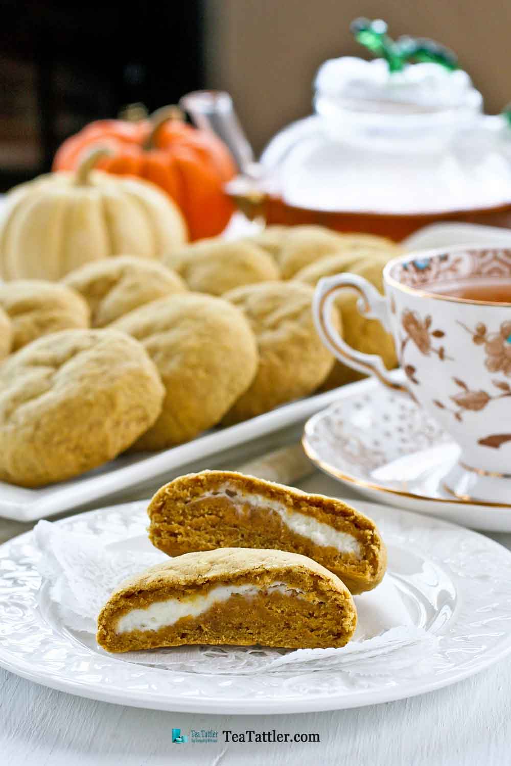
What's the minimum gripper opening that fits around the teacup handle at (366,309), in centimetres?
2.6 cm
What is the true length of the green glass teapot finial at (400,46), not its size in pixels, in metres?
0.058 m
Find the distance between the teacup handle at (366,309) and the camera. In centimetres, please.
52.0 cm
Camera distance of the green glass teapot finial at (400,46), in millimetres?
799 mm
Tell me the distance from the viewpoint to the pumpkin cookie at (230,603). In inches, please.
15.3 in
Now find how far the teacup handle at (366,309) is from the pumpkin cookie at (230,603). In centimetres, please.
16.1 cm
